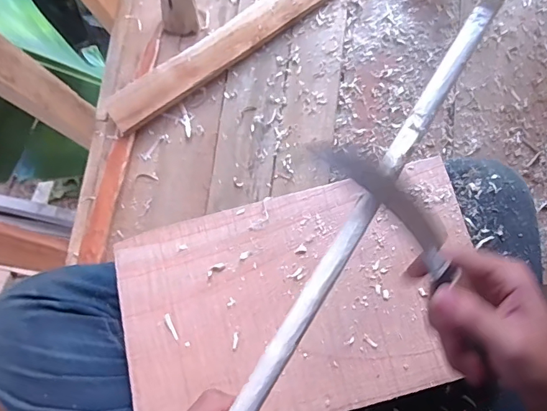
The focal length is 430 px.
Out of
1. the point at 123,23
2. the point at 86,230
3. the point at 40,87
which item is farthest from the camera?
the point at 123,23

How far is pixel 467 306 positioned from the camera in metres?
0.240

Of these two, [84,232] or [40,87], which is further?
[84,232]

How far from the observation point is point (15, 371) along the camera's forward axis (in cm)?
42.1

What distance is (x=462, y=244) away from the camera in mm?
381

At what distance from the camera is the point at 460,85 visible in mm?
636

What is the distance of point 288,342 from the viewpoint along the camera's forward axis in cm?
23.9

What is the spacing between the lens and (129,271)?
434 mm

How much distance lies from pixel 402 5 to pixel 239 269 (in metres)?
0.535

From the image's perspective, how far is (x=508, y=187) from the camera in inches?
15.56

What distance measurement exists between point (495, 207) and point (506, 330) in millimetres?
193

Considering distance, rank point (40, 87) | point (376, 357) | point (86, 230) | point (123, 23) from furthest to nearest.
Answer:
point (123, 23) > point (86, 230) > point (40, 87) > point (376, 357)

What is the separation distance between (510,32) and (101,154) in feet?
2.165

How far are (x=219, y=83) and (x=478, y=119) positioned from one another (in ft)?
1.327

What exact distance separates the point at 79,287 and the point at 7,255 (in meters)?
0.191

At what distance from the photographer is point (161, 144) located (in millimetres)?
713

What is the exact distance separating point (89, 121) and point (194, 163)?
167 mm

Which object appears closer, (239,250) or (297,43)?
(239,250)

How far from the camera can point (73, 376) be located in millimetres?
423

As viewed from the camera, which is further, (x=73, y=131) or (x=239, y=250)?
(x=73, y=131)

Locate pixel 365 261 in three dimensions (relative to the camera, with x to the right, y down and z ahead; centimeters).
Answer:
(8.7, 5.3, 39.4)

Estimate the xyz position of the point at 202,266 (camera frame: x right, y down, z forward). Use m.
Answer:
(-0.062, 0.058, 0.422)

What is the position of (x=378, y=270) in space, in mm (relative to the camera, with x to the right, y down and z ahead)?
(99, 61, 390)
